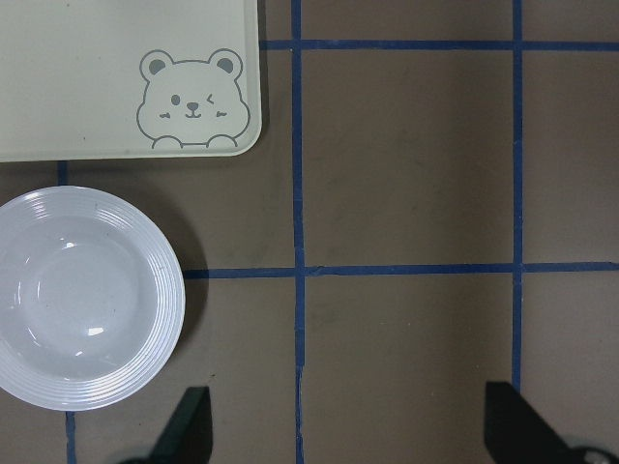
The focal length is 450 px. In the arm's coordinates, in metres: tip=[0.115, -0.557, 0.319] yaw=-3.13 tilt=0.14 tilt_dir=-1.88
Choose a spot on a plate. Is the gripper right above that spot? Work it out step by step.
Plate: pixel (93, 289)
Spot straight below the gripper: (311, 292)
Offset right in the picture ≈ -0.226 m
Offset up in the picture ≈ 0.011 m
Picture right, in the arm's axes = (cos(yaw), sin(yaw)) = (cos(-3.13), sin(-3.13)) = (-1.000, -0.012)
Picture up, in the arm's axes = (-sin(yaw), cos(yaw)) = (0.012, -1.000)
Move = offset right * picture right + offset up * picture up = -0.226 * (-1.000, -0.012) + 0.011 * (0.012, -1.000) = (0.226, -0.008) m
Target = tip + move = (0.115, -0.557) + (0.226, -0.008) = (0.341, -0.565) m
Length of the move = sqrt(0.226^2 + (-0.008)^2) = 0.226 m
Lined up (within 0.02 m)? 0.226 >= 0.02, so no
